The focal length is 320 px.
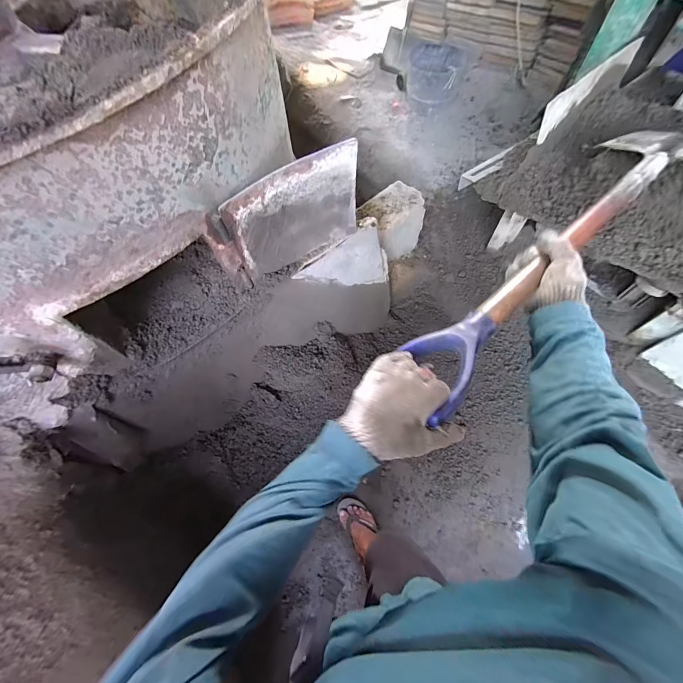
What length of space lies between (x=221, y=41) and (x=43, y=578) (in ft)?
3.679

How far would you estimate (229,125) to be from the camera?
689 mm

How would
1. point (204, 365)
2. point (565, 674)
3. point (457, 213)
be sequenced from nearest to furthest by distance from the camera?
point (565, 674), point (204, 365), point (457, 213)

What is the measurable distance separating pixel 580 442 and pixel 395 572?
0.489 m

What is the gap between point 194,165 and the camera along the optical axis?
0.652 meters

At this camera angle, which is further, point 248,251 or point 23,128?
point 248,251

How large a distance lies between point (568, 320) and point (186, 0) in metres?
1.550

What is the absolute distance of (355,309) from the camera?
4.358 feet

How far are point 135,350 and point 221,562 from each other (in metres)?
0.707

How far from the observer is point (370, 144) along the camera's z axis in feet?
5.976

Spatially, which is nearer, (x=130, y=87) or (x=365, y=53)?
(x=130, y=87)

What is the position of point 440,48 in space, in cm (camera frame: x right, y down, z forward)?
(52.3, -154.3, 170.8)

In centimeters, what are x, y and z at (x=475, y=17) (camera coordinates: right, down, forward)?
(68.4, -165.5, 165.5)

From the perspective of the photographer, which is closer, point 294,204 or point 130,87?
point 130,87

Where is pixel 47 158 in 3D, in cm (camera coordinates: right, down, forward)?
(-42.7, -26.6, 47.2)

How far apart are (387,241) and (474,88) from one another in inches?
47.84

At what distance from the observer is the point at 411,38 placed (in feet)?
6.057

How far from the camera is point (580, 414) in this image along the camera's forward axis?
0.367 metres

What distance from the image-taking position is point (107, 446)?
931mm

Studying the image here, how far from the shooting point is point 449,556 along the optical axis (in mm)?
1127

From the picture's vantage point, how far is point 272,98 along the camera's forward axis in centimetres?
83.0

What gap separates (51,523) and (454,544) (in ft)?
3.850

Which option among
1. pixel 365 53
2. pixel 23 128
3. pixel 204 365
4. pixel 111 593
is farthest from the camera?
pixel 365 53
